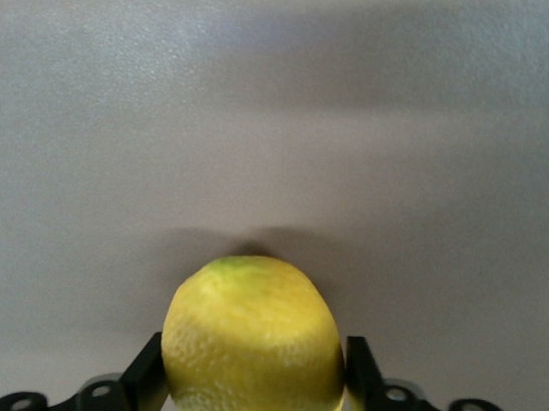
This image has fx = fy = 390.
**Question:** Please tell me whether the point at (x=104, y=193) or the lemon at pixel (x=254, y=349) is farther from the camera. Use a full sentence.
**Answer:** Seen from the camera, of the point at (x=104, y=193) and the lemon at pixel (x=254, y=349) the further one is the point at (x=104, y=193).

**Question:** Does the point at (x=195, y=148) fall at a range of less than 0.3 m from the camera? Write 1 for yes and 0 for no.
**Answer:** 1

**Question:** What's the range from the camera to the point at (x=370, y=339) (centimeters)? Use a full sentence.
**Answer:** From where the picture was taken, the point at (x=370, y=339) is about 17.7 cm away.

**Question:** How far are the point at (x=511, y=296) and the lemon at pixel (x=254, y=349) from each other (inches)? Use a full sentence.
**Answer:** Taking depth into account, the point at (x=511, y=296) and the lemon at pixel (x=254, y=349) are 4.6 in apart.

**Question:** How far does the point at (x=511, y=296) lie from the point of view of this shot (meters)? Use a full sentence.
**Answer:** The depth of the point at (x=511, y=296) is 0.165 m.

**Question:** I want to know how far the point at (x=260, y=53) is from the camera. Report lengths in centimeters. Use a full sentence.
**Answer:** In this image, the depth of the point at (x=260, y=53) is roughly 13.7 cm.

